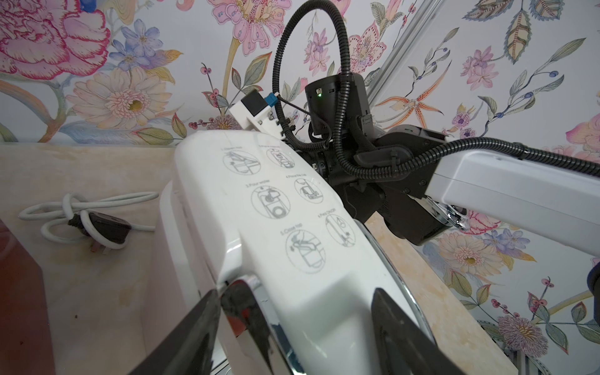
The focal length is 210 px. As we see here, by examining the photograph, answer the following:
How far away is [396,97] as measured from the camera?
686 millimetres

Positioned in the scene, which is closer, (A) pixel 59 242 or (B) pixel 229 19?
(A) pixel 59 242

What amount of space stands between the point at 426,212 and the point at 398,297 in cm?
14.0

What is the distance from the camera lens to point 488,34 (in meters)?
0.520

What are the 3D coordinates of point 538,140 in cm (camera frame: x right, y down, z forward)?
(54.7, -9.0, 47.5)

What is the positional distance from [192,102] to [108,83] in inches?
5.07

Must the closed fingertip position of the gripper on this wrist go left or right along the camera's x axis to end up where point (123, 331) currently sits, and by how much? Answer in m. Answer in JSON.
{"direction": "left", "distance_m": 0.188}

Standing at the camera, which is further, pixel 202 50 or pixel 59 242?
pixel 202 50

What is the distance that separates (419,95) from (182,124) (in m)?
0.659

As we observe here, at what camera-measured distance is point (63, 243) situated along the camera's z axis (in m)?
0.253

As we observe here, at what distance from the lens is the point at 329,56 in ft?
1.769

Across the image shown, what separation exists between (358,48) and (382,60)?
134 millimetres

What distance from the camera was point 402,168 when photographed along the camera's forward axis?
20.5 centimetres

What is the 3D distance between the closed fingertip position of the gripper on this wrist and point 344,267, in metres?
0.028

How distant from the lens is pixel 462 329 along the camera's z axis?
0.474 m

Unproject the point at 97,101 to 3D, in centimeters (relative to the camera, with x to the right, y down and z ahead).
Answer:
(-32.8, -12.5, 34.3)

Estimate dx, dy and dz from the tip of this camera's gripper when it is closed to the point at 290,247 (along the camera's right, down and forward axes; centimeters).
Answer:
(-0.4, -2.1, 0.6)

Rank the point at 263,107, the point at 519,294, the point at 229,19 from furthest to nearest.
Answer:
1. the point at 519,294
2. the point at 229,19
3. the point at 263,107

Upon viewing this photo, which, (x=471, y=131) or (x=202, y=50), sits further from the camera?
(x=471, y=131)

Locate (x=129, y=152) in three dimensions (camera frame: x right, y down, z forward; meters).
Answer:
(-0.305, -0.053, 0.382)

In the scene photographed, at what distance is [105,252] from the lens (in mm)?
265

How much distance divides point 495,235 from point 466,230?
2.31 inches

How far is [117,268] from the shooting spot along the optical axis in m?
0.260

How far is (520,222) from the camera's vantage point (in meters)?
0.186

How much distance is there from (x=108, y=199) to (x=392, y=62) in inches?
30.67

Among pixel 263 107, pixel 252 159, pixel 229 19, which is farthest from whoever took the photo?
pixel 229 19

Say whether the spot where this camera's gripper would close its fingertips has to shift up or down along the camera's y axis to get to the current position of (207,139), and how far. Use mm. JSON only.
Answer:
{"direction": "up", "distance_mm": 77}
